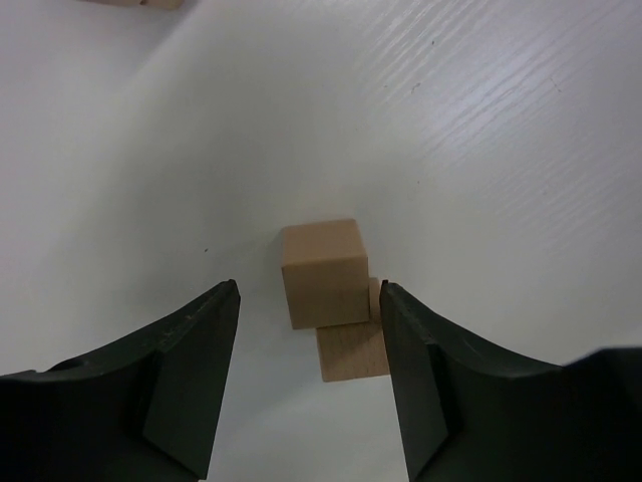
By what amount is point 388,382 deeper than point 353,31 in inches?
3.0
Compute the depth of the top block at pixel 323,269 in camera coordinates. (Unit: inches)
5.3
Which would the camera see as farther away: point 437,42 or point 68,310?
point 68,310
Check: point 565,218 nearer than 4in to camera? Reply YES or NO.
NO.
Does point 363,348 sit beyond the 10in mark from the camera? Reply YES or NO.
NO.
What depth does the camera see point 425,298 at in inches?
7.1
